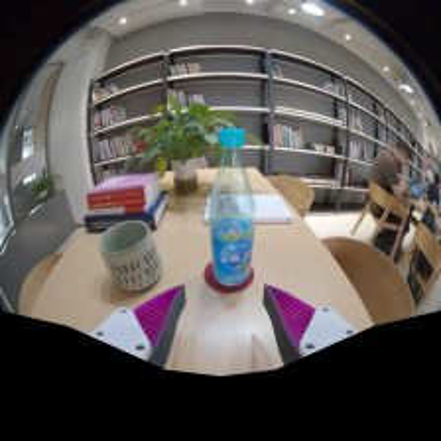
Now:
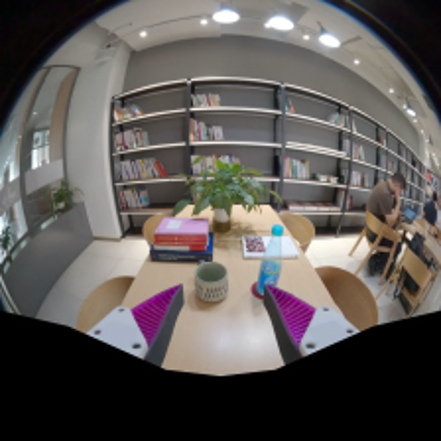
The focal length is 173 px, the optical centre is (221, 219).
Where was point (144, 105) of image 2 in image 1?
[122, 82]
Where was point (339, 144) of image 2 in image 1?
[335, 114]
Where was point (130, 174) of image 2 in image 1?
[108, 153]
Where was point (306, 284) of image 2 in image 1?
[308, 264]
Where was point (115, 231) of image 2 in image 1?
hidden
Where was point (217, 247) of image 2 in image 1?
[171, 210]
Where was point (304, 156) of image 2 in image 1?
[296, 123]
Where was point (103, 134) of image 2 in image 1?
[80, 117]
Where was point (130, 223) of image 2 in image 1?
hidden
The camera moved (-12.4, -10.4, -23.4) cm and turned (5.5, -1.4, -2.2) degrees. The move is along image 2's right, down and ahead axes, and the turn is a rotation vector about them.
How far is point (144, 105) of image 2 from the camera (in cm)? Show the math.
Match in image 1: (122, 82)
Lens distortion: too large to triangulate
Estimated depth ≈ 180.5 cm
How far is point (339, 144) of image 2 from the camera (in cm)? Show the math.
Match in image 1: (335, 114)
Lens distortion: too large to triangulate
Estimated depth ≈ 193.9 cm
